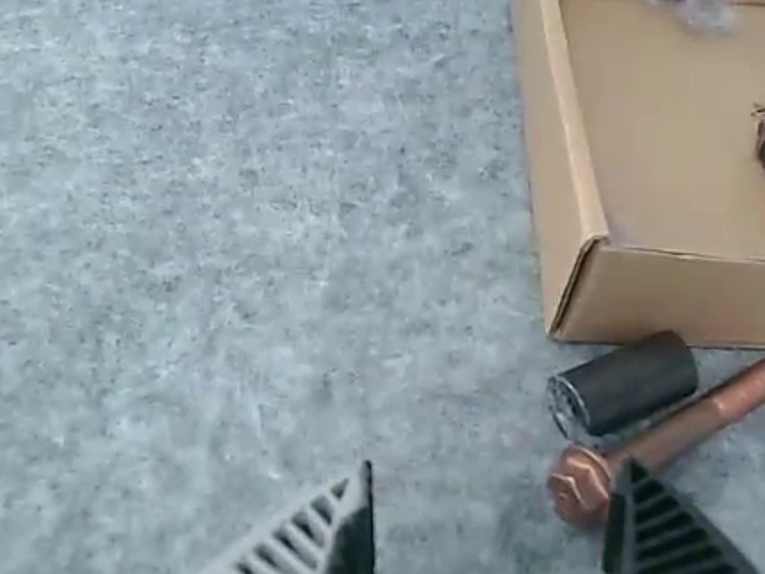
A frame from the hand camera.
The loose sleeve appears at a camera distance of eighteen centimetres.
Based on the photo, the length of the loose sleeve is estimated at three centimetres.
